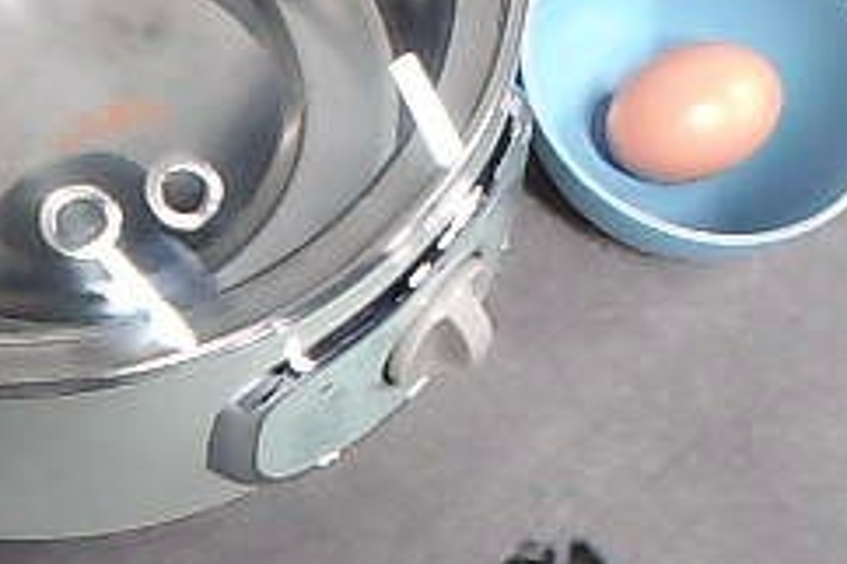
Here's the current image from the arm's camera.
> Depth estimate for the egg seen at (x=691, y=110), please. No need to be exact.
Maybe 50 centimeters.
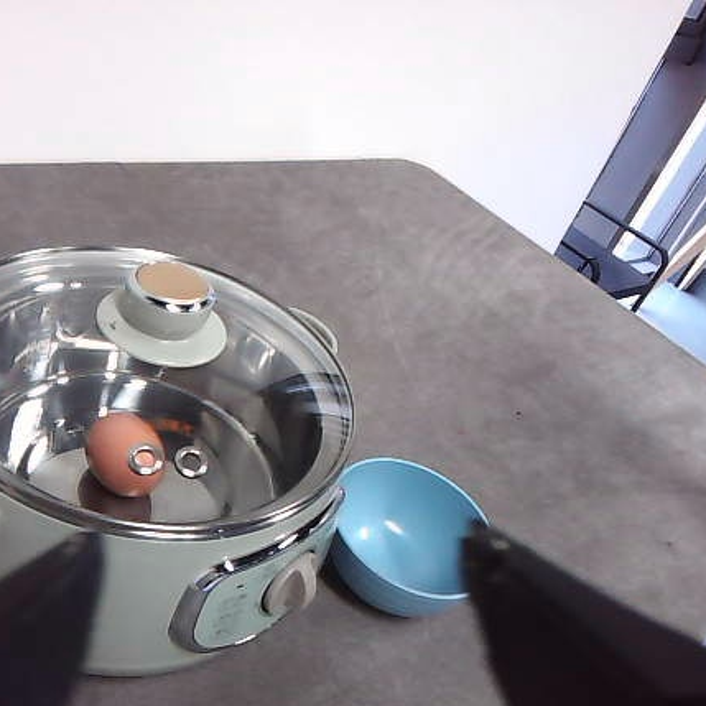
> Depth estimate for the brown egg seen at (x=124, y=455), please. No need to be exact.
Maybe 45 centimeters.
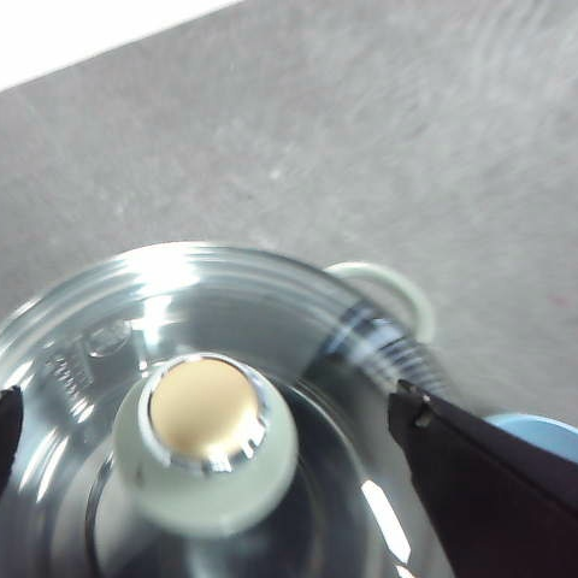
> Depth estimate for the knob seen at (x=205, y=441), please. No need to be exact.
Maybe 18 centimeters.
